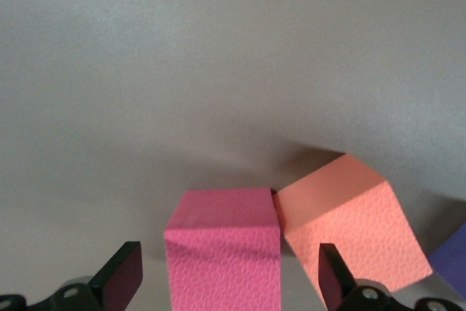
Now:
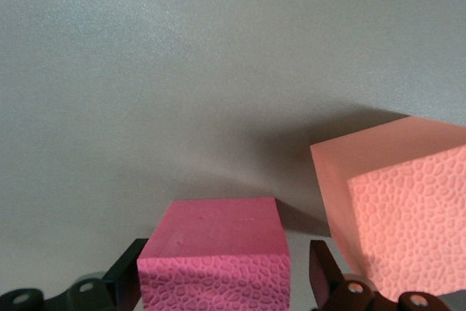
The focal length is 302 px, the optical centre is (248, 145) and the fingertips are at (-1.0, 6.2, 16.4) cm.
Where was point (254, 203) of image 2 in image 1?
[252, 192]
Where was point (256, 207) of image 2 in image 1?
[254, 195]
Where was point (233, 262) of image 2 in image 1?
[236, 233]
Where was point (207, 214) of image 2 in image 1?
[215, 200]
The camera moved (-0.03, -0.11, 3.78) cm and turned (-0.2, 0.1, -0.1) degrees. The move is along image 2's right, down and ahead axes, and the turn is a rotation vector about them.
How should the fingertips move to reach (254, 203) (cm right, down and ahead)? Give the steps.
In image 1: (252, 192)
Lens distortion: small
With the camera's turn undone = (252, 192) rotated by (0.2, -0.1, 0.1) degrees = (251, 191)
Parallax in y = 191 - 203 = -12 px
Pixels from centre = 191 - 145 = 46 px
Depth = (focal length * move down - pixels from centre * move ahead) / parallax = (302 * (-0.11) - 46 * 3.78) / (-12) = (-33.22 - 173.88) / (-12) = -207.1 / (-12) = 17.3 cm
Right of the camera = (x - centre x) * depth / focal length = (254 - 248) * 17.3 / 302 = 0.3 cm
Down from the camera = (y - centre y) * depth / focal length = (203 - 145) * 17.3 / 302 = 3.3 cm
From the fingertips = (right, down, depth) - fingertips = (0.3, 3.3, 17.3) - (-1.0, 6.2, 16.4) = (1.3, -2.9, 0.9) cm
Between the fingers? no
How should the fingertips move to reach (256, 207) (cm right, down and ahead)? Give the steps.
In image 1: (254, 195)
Lens distortion: small
With the camera's turn undone = (254, 195) rotated by (0.2, -0.1, 0.1) degrees = (253, 194)
Parallax in y = 194 - 207 = -13 px
Pixels from centre = 194 - 145 = 49 px
Depth = (focal length * move down - pixels from centre * move ahead) / parallax = (302 * (-0.11) - 49 * 3.78) / (-13) = (-33.22 - 185.22) / (-13) = -218.44 / (-13) = 16.8 cm
Right of the camera = (x - centre x) * depth / focal length = (256 - 248) * 16.8 / 302 = 0.4 cm
Down from the camera = (y - centre y) * depth / focal length = (207 - 145) * 16.8 / 302 = 3.4 cm
From the fingertips = (right, down, depth) - fingertips = (0.4, 3.4, 16.8) - (-1.0, 6.2, 16.4) = (1.4, -2.8, 0.4) cm
Between the fingers? no
